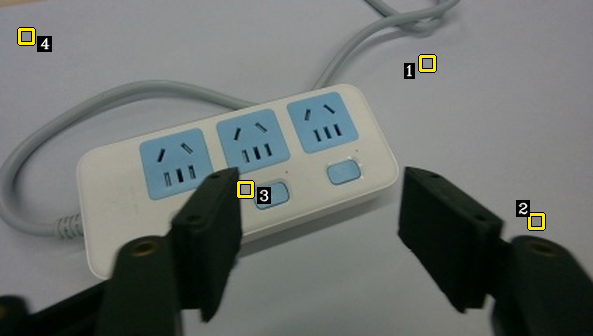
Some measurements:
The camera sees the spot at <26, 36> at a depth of 21.7 centimetres.
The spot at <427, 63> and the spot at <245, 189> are 18.2 centimetres apart.
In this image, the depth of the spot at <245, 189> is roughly 16.0 centimetres.
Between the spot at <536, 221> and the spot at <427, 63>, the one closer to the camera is the spot at <536, 221>.
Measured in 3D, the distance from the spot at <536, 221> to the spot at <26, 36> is 37.9 centimetres.
